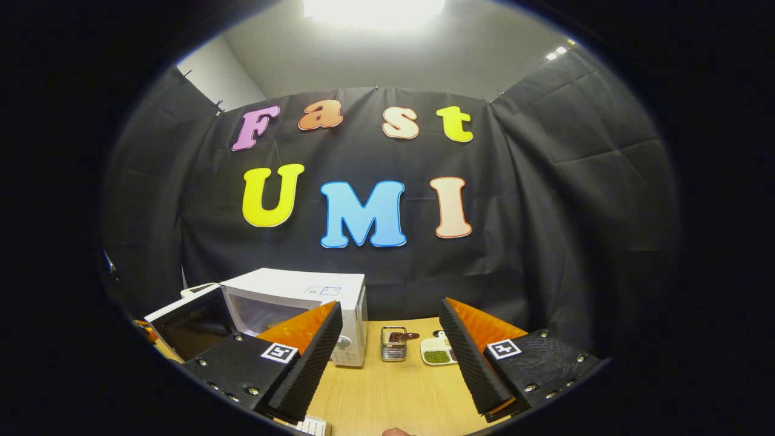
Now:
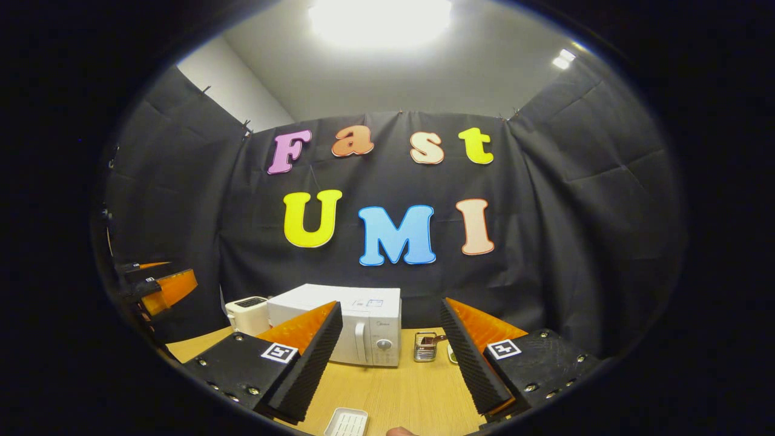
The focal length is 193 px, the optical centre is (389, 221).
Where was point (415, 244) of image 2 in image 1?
[382, 224]
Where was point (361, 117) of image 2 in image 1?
[333, 92]
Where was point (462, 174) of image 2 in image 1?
[438, 151]
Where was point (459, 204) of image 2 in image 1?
[433, 182]
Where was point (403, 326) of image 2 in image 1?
[369, 318]
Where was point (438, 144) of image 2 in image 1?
[413, 119]
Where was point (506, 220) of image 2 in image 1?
[485, 202]
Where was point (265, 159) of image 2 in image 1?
[231, 136]
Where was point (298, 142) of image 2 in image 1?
[265, 117]
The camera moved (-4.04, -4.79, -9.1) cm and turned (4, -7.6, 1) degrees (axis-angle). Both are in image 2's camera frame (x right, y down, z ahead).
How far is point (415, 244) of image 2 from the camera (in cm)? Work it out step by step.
In image 1: (382, 224)
Lens distortion: small
With the camera's turn undone = (382, 224) rotated by (-4, 7.6, -1) degrees = (408, 237)
Parallax in x = 408 − 415 = -7 px, too small to triangulate
Estimated depth ≈ 84.5 cm
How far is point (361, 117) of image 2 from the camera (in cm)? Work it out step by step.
In image 1: (333, 92)
Lens distortion: too large to triangulate
Estimated depth ≈ 100.3 cm
